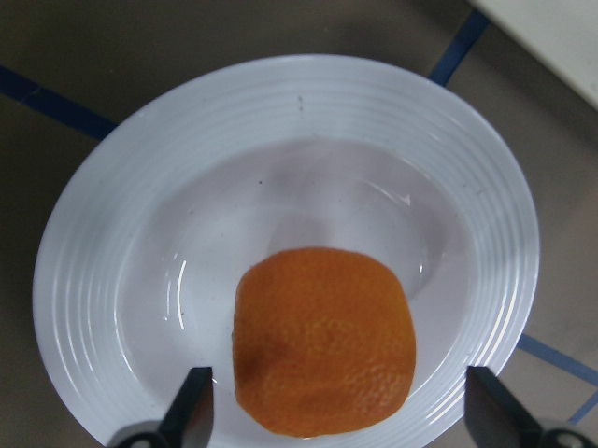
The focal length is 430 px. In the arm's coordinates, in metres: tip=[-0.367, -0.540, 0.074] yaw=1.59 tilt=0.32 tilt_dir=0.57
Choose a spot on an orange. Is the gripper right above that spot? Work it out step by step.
Orange: at (322, 342)
Going straight down, the gripper lands at: (334, 377)
Error right in the picture ≈ -0.003 m
Error up in the picture ≈ 0.011 m
Picture right, in the arm's axes = (cos(yaw), sin(yaw)) = (cos(1.59), sin(1.59)) = (-0.019, 1.000)
Picture up, in the arm's axes = (-sin(yaw), cos(yaw)) = (-1.000, -0.019)
Move = error right * picture right + error up * picture up = -0.003 * (-0.019, 1.000) + 0.011 * (-1.000, -0.019) = (-0.011, -0.003) m
New position = tip + move = (-0.367, -0.540) + (-0.011, -0.003) = (-0.378, -0.543) m
Length of the move = sqrt((-0.011)^2 + (-0.003)^2) = 0.011 m
Lined up (within 0.02 m)? 0.011 < 0.02, so yes
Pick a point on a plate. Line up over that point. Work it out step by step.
Plate: at (104, 215)
Going straight down, the gripper lands at: (334, 377)
Error right in the picture ≈ -0.082 m
Error up in the picture ≈ 0.056 m
Picture right, in the arm's axes = (cos(yaw), sin(yaw)) = (cos(1.59), sin(1.59)) = (-0.019, 1.000)
Picture up, in the arm's axes = (-sin(yaw), cos(yaw)) = (-1.000, -0.019)
Move = error right * picture right + error up * picture up = -0.082 * (-0.019, 1.000) + 0.056 * (-1.000, -0.019) = (-0.054, -0.083) m
New position = tip + move = (-0.367, -0.540) + (-0.054, -0.083) = (-0.421, -0.623) m
Length of the move = sqrt((-0.054)^2 + (-0.083)^2) = 0.099 m
Already lined up (within 0.02 m)? 0.099 >= 0.02, so no
